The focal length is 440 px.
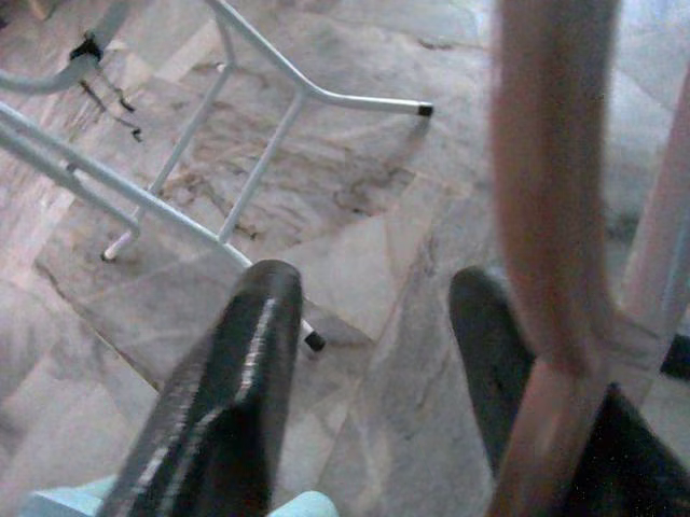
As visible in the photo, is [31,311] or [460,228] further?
[31,311]

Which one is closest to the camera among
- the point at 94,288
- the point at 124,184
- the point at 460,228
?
the point at 124,184

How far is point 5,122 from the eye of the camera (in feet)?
1.706

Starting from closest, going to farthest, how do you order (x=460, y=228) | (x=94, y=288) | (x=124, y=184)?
(x=124, y=184) → (x=460, y=228) → (x=94, y=288)

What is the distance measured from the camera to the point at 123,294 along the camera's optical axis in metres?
0.967

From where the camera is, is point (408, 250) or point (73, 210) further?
point (73, 210)

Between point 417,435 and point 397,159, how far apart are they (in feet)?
1.637

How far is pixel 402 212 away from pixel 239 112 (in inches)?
19.81

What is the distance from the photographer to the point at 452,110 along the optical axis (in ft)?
2.791

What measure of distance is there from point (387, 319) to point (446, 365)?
0.125 m

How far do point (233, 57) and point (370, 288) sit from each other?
549mm

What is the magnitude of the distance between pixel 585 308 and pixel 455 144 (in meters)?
0.807

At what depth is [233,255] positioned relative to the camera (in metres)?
0.752

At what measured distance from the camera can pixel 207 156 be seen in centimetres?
102.6

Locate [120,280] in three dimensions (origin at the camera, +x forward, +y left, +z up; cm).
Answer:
(98.4, 51.7, -5.1)

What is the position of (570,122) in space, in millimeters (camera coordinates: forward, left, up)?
(58, -29, 18)

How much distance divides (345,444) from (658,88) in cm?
78.7

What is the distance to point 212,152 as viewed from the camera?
102.7 cm

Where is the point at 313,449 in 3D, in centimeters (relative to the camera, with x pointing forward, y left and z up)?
(70.9, 5.8, -31.2)

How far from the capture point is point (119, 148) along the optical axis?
1.163 meters

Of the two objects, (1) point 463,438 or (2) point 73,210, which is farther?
(2) point 73,210

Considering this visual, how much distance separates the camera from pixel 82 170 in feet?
1.994

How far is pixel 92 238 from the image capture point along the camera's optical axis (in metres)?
1.067
